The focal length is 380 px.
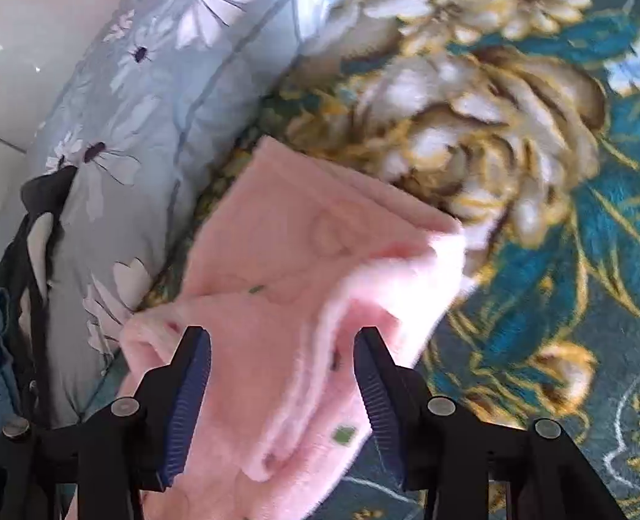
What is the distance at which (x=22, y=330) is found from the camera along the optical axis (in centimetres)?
36.7

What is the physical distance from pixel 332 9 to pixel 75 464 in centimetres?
36.0

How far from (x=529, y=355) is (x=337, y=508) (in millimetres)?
130

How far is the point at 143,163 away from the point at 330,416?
0.857 ft

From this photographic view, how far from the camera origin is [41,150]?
0.780 metres

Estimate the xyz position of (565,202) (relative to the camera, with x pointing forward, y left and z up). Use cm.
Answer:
(15.7, -12.3, 2.6)

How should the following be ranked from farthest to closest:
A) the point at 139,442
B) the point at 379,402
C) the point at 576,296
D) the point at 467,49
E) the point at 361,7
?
the point at 361,7 > the point at 467,49 > the point at 576,296 > the point at 379,402 > the point at 139,442

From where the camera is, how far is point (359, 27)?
27.0 cm

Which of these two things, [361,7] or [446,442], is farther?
[361,7]

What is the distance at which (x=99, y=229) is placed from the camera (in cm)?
32.5

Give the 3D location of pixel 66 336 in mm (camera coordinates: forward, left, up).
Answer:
(345, 279, -91)

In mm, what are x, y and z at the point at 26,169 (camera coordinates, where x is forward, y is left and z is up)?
(875, 899, 272)

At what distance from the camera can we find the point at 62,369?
34.1 centimetres

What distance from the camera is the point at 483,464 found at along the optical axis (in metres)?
0.062

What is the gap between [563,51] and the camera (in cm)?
16.9

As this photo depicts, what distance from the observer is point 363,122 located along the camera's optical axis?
241 millimetres

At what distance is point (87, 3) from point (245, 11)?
1.307 m

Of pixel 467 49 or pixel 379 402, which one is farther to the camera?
pixel 467 49

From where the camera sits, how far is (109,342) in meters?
0.329

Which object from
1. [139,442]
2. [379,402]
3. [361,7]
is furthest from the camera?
[361,7]

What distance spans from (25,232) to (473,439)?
609mm

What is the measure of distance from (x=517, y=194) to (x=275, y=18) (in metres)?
0.236

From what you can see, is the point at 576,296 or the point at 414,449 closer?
the point at 414,449
